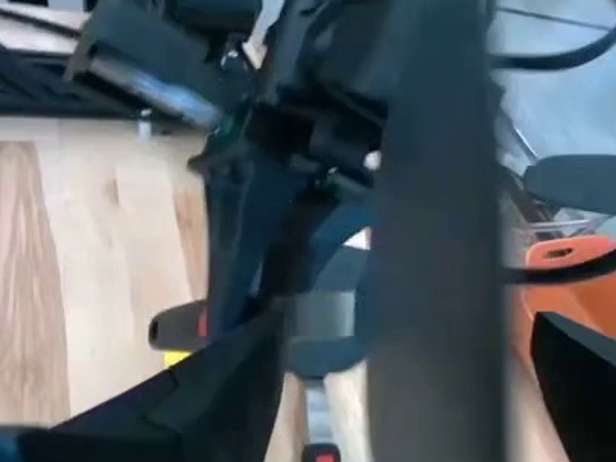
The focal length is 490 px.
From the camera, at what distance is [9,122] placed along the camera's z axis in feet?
1.552

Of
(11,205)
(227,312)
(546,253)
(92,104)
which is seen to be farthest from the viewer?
(92,104)

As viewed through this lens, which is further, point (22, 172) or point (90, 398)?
point (22, 172)

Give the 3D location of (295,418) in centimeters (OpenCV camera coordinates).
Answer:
(-0.8, 13.7, 36.2)

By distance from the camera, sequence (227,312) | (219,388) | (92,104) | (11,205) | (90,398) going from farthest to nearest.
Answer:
(92,104), (11,205), (90,398), (227,312), (219,388)

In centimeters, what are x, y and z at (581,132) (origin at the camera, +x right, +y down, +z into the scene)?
(151.8, -54.7, 261.1)

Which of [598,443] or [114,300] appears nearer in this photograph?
[598,443]

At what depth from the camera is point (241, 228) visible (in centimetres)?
19.5

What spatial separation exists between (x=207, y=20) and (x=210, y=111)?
29.5 cm

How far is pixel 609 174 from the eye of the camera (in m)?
0.461

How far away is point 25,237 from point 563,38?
383.2cm

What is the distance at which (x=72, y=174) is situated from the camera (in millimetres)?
454

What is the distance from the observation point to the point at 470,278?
0.085 metres

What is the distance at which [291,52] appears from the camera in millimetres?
199

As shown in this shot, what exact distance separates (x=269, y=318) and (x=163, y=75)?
4.59 inches

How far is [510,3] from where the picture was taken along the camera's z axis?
11.302 feet

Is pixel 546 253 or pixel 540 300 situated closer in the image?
pixel 546 253

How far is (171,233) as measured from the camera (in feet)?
1.446

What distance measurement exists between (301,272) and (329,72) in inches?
3.18

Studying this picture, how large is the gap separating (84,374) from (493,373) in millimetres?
332

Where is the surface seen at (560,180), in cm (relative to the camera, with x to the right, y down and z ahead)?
(26.1, -5.3, 48.9)

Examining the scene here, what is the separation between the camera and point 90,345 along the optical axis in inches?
14.26
